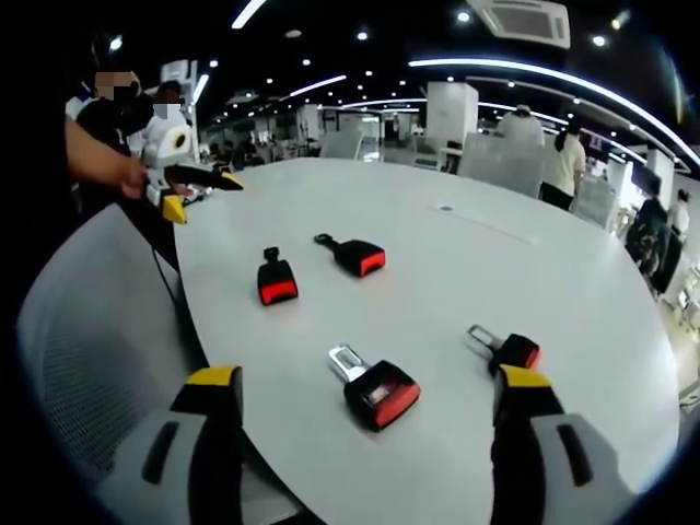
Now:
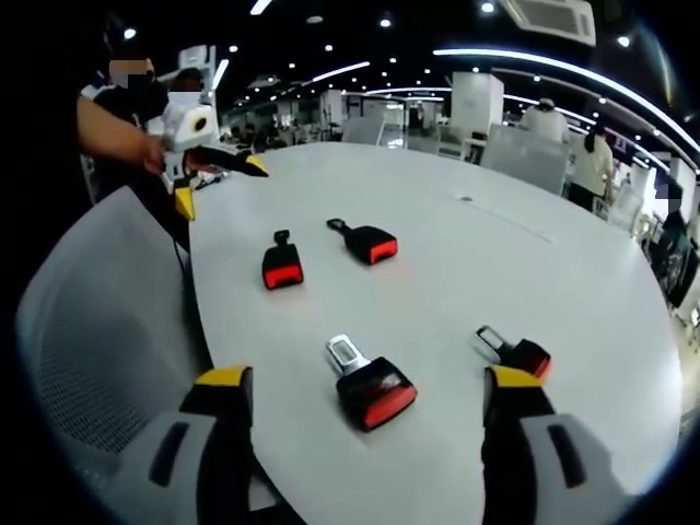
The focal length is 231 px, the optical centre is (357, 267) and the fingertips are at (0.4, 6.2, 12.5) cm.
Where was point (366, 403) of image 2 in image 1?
[376, 404]
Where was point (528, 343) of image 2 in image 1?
[517, 337]
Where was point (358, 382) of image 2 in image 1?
[364, 385]
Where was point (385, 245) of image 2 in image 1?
[374, 257]
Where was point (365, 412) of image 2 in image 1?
[376, 412]
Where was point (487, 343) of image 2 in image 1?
[479, 341]
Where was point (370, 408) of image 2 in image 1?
[380, 407]
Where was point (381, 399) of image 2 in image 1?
[389, 399]
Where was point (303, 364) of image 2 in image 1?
[307, 374]
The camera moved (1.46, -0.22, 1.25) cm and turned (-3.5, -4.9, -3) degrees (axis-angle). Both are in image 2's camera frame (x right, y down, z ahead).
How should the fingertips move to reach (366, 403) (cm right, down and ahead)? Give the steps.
Match in image 1: (376, 404)
Lens distortion: noticeable, but triangulation still works here
Corrected for the turn = (376, 404) rotated by (3.5, 4.9, 3) degrees = (388, 388)
Disparity in x = 388 - 366 = 22 px
Pixels from centre = 388 - 357 = 31 px
Depth = (focal length * move right - pixels from centre * move ahead) / disparity = (231 * 1.46 - 31 * 1.25) / 22 = (337.26 - 38.75) / 22 = 298.51 / 22 = 13.6 cm
Right of the camera: about 0.6 cm
Down from the camera: about 9.2 cm
Offset = (right, down, depth) - fingertips = (0.6, 9.2, 13.6) - (0.4, 6.2, 12.5) = (0.2, 3.0, 1.1) cm
Between the fingers? no
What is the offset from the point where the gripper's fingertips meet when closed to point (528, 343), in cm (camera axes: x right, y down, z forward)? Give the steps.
Match in image 1: (517, 337)
Lens distortion: too large to triangulate
Depth by eye: about 16.3 cm
Right of the camera: about 15.9 cm
Down from the camera: about 7.1 cm
Offset = (right, down, depth) - fingertips = (15.9, 7.1, 16.3) - (0.4, 6.2, 12.5) = (15.5, 0.9, 3.8) cm
Between the fingers? no
